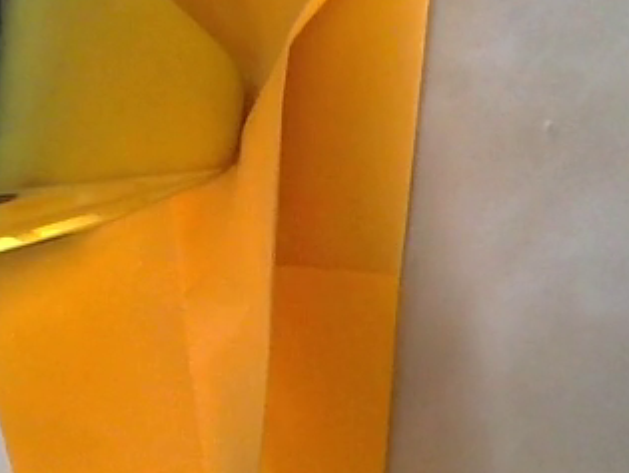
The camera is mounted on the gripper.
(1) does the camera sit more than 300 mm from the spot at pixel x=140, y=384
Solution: no
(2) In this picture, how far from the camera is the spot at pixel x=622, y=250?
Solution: 82 mm.
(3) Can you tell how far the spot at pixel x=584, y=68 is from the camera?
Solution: I'd estimate 88 mm.
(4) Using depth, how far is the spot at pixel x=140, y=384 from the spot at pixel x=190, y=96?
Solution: Roughly 46 mm.
